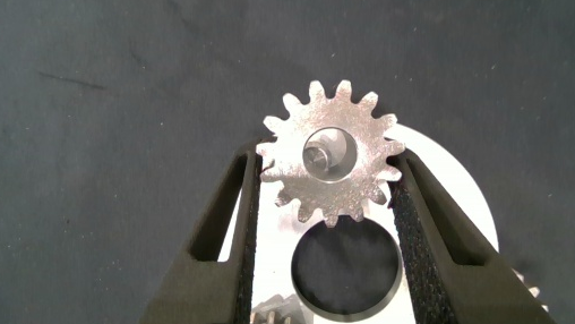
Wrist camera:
Prompt: Check: the surface at <157, 75> nearer than 36 centimetres to camera? Reply YES or NO.
Response: YES

Prompt: Give an estimate of the distance between the surface at <524, 110> and the surface at <540, 37>. I need it in centimeters. Round it.
Response: approx. 3 centimetres

Prompt: Where along the depth axis is the surface at <524, 110>, counting from the camera? I need it in centimeters. Round it.
Response: approx. 17 centimetres

Prompt: Estimate how far from the lens the surface at <540, 37> is. I need it in centimeters. Round it.
Response: approx. 17 centimetres

Prompt: Out of the surface at <412, 224> and the surface at <505, 144>, which one is the farther away?
Response: the surface at <505, 144>

Prompt: How far from the surface at <1, 196> is the surface at <505, 144>? I need it in centimeters. Round it.
Response: approx. 24 centimetres

Prompt: If I'm looking through this camera, how far away is the surface at <408, 16>? I need it in centimeters. Round it.
Response: approx. 17 centimetres

Prompt: Find the distance between the surface at <1, 196> and the camera. I need it in centimeters. Round it.
Response: approx. 17 centimetres

